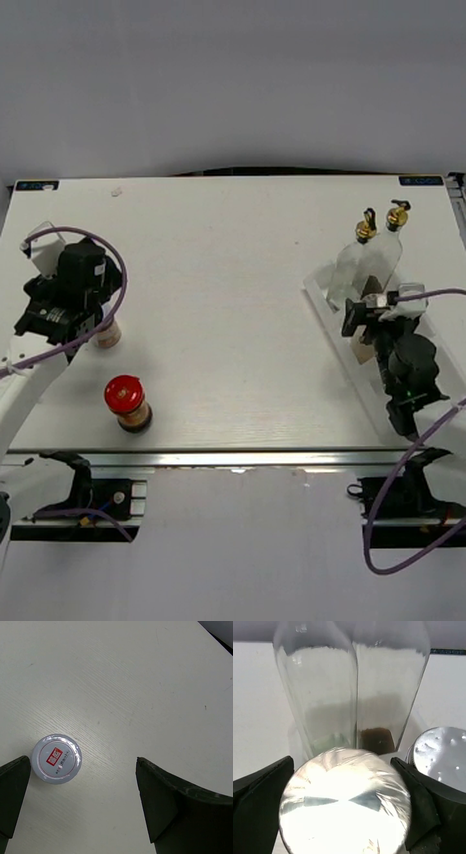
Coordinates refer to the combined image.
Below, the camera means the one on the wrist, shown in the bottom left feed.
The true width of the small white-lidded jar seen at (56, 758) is 5.9 centimeters.
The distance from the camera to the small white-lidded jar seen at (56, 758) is 22.7 centimeters.
